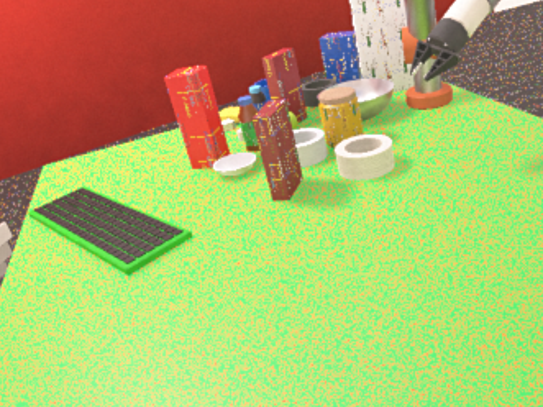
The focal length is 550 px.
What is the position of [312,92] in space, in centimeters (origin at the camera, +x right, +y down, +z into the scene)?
(11.2, -30.4, 149.1)

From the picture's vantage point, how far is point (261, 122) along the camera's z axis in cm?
97.4

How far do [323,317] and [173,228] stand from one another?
38.7 cm

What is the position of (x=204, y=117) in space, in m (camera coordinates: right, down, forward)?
(-0.145, -0.189, 1.211)

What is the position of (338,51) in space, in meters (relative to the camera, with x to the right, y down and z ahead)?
(0.188, -0.427, 1.519)

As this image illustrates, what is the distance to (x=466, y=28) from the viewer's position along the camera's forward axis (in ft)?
3.018

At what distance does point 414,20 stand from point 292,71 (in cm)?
32.2

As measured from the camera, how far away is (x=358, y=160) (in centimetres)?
102.8

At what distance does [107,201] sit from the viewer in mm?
1184

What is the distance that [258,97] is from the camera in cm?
144.4

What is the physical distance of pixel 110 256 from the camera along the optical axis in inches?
38.15

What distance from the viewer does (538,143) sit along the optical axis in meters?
1.017

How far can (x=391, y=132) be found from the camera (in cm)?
122.9

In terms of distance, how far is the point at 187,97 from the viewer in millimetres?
1199
